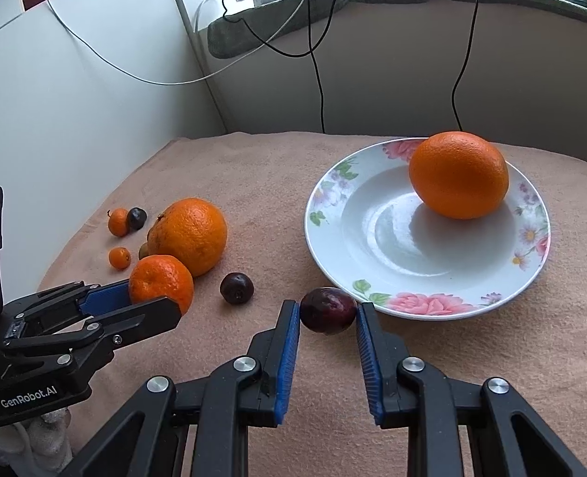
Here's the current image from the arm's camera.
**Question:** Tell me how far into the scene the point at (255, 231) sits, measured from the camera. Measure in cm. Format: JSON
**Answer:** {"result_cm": 25.4}

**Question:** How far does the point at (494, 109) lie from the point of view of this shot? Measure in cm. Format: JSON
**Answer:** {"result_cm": 31.3}

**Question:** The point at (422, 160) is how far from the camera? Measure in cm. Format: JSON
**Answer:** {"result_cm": 17.7}

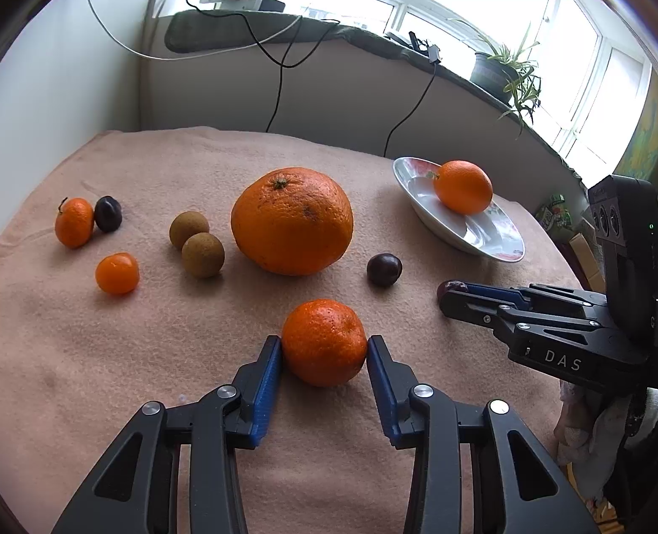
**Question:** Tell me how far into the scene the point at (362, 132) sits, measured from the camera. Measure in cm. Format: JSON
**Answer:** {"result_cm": 44.5}

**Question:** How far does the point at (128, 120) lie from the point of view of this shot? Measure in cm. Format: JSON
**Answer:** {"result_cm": 29.7}

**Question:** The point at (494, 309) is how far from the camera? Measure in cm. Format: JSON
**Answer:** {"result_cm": 13.6}

